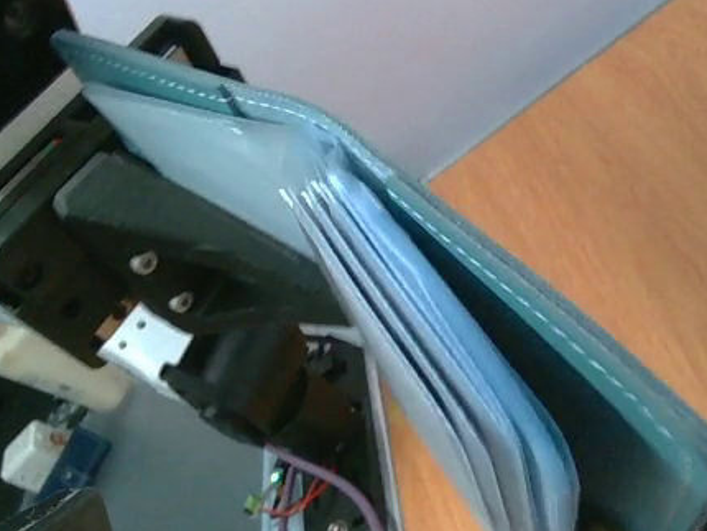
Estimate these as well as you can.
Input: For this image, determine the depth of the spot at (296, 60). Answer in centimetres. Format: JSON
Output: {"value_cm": 64.7}
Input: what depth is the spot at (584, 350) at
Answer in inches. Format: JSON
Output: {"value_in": 3.0}
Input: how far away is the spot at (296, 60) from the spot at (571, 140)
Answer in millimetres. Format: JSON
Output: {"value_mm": 278}
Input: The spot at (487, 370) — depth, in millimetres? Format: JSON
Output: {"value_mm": 81}
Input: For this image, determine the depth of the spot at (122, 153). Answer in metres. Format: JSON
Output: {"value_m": 0.181}
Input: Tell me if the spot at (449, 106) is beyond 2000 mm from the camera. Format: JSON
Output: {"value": false}
